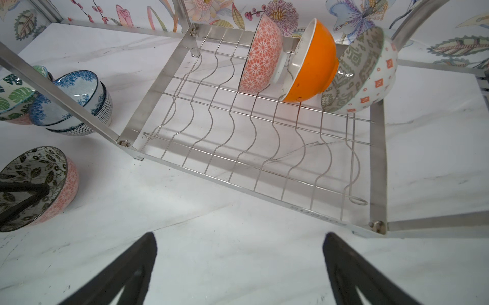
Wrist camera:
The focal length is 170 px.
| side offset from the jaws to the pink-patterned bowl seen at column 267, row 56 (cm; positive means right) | +4 |
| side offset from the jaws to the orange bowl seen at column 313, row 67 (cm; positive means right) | +10 |
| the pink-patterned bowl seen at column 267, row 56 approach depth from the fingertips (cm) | 21 |
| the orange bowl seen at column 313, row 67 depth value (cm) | 23 |
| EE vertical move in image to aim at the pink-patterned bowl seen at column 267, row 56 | up |
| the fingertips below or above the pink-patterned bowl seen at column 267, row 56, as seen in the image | below |
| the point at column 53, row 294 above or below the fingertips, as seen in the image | below |
